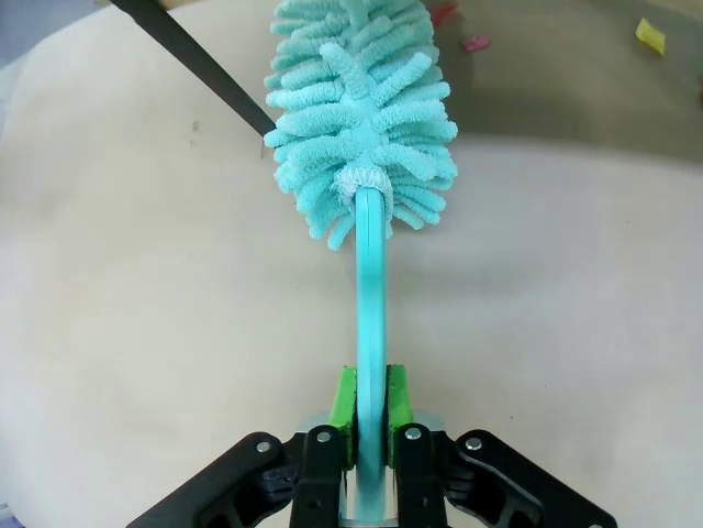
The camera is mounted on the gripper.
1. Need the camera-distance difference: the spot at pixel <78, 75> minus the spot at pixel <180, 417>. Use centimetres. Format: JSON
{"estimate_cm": 4.5}
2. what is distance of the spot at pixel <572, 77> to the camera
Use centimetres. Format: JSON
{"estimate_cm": 20.8}
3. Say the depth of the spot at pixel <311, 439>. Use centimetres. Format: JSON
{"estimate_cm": 10.2}
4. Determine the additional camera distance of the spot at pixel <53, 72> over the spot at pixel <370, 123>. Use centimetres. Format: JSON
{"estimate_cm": 17.7}
